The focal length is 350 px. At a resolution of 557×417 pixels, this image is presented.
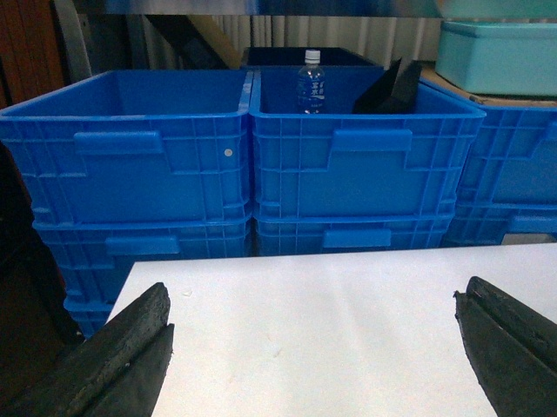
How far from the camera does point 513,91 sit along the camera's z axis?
1.826 ft

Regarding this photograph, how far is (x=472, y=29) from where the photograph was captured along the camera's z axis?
1.819 feet

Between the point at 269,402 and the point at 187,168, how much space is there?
0.957 feet

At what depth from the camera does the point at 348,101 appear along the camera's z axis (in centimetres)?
82.0

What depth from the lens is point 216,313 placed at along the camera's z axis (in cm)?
43.1

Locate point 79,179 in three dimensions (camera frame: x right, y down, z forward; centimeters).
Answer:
(-26.7, -5.1, 45.3)

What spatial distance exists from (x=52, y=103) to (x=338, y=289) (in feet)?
1.613

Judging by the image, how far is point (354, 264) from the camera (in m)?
0.512

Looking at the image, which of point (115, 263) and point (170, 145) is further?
point (115, 263)

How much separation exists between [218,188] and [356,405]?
30.5 cm

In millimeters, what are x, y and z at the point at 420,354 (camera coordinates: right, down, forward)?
(145, 148, 381)

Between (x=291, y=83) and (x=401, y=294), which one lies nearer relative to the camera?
(x=401, y=294)

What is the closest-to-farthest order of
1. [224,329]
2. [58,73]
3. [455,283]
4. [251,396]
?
1. [251,396]
2. [224,329]
3. [455,283]
4. [58,73]

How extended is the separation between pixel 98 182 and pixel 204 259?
17.5cm

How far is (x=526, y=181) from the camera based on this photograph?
1.803ft

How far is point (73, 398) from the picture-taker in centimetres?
6.3

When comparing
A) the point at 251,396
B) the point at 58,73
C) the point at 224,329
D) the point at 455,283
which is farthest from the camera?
the point at 58,73

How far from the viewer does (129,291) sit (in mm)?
461

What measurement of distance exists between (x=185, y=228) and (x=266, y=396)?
0.855 feet

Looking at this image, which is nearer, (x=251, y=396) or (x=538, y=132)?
(x=251, y=396)

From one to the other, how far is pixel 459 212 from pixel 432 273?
14.0cm

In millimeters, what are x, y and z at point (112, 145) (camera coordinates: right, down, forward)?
(-208, -88, 421)

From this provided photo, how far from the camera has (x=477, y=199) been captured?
0.564m
